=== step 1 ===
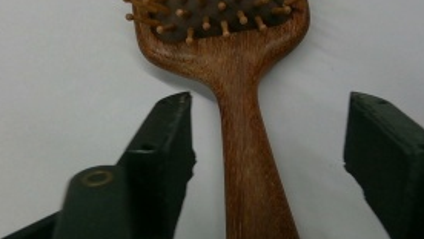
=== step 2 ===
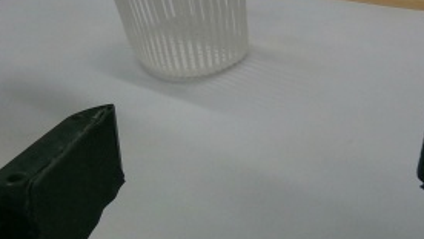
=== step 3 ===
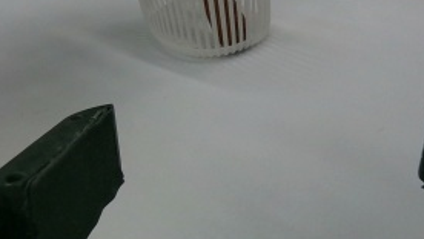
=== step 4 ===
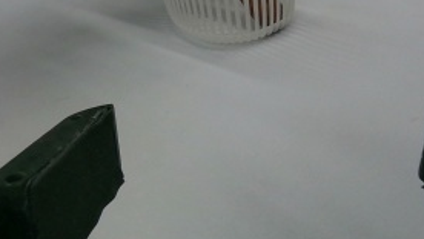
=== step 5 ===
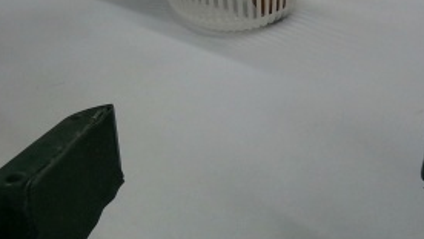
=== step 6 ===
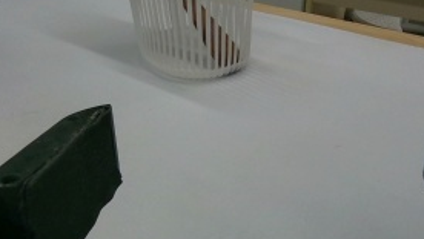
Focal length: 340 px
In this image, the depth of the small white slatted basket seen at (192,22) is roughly 28.2 cm.
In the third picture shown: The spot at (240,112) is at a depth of 23.2 cm.
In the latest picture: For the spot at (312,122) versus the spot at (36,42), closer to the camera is the spot at (312,122).
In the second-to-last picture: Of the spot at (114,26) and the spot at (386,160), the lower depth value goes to the spot at (386,160).
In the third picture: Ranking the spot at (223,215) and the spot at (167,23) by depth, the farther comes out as the spot at (167,23).
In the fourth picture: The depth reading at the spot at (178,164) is 19.8 cm.
